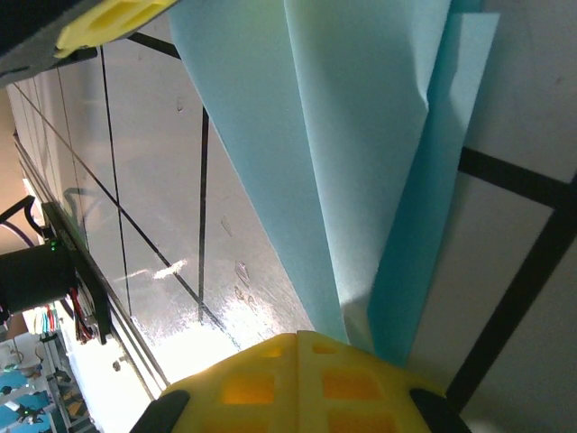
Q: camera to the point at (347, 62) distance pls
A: 71mm
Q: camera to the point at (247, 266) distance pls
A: 122mm
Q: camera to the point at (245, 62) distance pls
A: 96mm
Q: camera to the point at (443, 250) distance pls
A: 67mm
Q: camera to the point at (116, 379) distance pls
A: 389mm
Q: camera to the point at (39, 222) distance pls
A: 474mm
